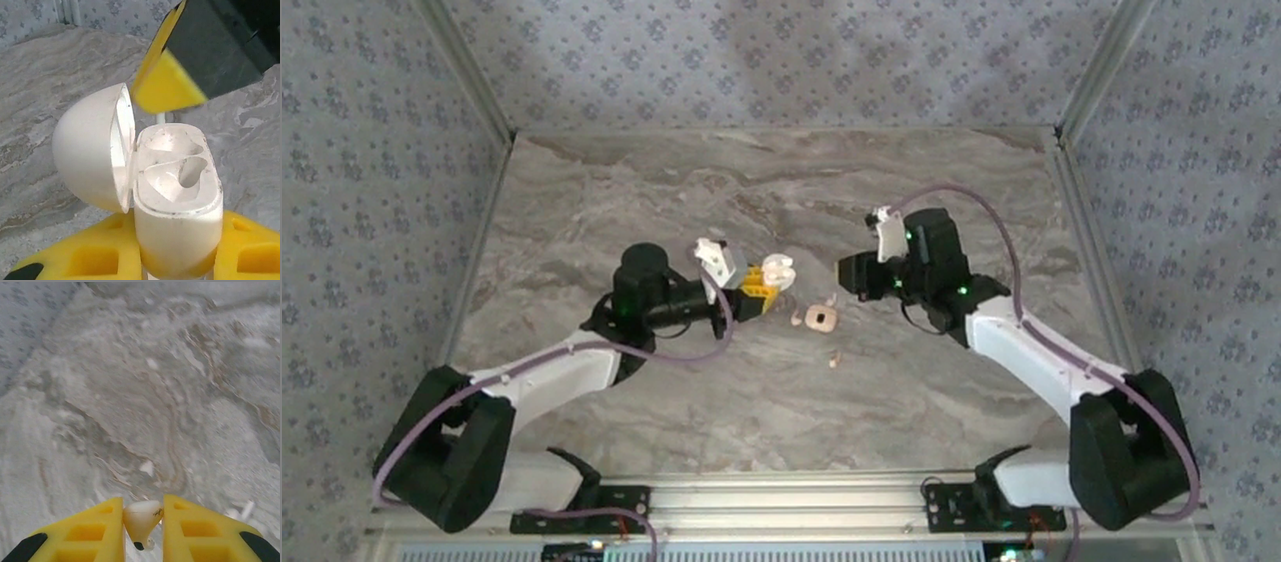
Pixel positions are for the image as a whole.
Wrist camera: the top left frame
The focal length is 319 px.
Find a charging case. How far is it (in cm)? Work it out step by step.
Position in the image: (176, 197)
Endpoints: (79, 101), (217, 245)
Span in the image = √((217 - 79)² + (245 - 101)²) = 199 px
True span ≈ 4.6 cm
Distance from the camera = focal length × true span / span in the image = 319 × 4.6 / 199 = 7.4 cm
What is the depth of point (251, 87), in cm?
53.4
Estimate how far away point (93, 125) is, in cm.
6.7
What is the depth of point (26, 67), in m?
0.573
